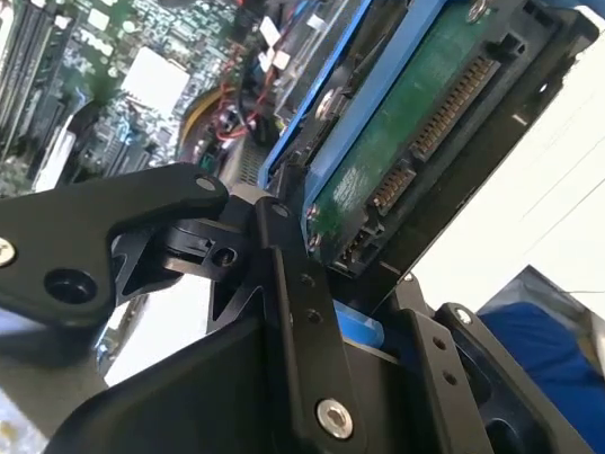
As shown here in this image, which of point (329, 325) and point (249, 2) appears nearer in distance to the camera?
point (329, 325)

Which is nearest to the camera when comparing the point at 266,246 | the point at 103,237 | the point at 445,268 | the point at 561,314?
the point at 103,237

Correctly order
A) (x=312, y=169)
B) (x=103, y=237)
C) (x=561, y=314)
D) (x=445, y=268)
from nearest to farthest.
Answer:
(x=103, y=237)
(x=312, y=169)
(x=445, y=268)
(x=561, y=314)

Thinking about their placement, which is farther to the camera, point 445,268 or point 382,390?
point 445,268

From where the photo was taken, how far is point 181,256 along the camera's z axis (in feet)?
0.330

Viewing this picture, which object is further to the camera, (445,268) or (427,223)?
(445,268)

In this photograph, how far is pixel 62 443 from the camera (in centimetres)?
5.2

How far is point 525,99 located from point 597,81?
1.373ft

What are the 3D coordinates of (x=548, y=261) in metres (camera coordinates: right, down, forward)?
(0.356, 0.051, 0.636)

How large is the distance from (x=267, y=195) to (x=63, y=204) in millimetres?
57

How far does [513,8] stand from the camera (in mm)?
83

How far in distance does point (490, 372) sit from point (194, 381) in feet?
0.228

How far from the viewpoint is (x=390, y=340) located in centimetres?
10.3

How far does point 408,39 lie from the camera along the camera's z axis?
10.9cm

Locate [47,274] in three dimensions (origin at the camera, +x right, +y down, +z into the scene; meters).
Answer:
(-0.037, 0.007, 0.064)

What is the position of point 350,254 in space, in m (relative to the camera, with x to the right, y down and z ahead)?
(0.012, 0.007, 0.108)

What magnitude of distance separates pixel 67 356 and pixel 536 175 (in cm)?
50.1

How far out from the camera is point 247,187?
0.124 metres

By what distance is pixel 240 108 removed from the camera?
339mm

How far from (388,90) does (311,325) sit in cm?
6.6

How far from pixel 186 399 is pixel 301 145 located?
0.353ft

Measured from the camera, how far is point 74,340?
61 mm

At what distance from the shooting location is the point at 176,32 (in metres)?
0.368
